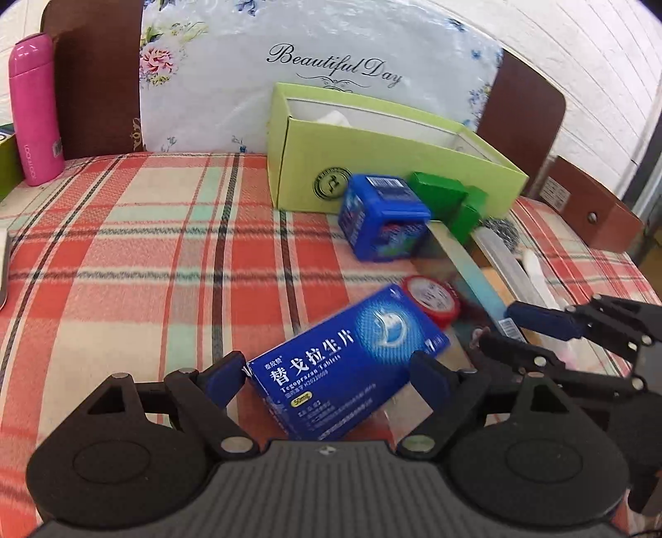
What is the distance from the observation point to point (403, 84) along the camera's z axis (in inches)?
13.40

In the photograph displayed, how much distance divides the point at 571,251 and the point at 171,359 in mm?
568

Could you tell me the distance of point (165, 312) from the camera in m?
0.176

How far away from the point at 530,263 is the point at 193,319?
0.293 meters

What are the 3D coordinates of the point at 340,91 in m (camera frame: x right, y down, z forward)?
(0.018, -0.240, 0.338)

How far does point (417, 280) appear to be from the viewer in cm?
22.0

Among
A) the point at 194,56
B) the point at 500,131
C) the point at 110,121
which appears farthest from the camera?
the point at 500,131

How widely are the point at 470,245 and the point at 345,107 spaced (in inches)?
9.16

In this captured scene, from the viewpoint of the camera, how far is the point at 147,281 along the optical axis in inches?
7.38

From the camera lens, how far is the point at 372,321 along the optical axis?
0.162 m

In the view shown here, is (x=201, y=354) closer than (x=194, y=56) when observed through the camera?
Yes

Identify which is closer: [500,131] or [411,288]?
[411,288]

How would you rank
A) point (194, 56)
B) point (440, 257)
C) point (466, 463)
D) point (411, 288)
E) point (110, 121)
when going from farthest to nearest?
point (110, 121) > point (194, 56) > point (440, 257) > point (411, 288) > point (466, 463)

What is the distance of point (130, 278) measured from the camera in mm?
185

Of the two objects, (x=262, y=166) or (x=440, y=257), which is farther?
(x=262, y=166)

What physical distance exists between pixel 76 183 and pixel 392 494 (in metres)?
0.382

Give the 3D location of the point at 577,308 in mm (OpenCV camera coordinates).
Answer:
(163, 19, 150)

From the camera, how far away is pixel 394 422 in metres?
0.162

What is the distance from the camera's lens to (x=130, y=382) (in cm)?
8.1

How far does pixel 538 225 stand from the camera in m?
0.418

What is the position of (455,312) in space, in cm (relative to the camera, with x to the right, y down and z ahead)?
(9.2, 2.3, 20.5)

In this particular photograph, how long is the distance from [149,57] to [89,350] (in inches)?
12.72

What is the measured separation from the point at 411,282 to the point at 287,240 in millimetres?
104
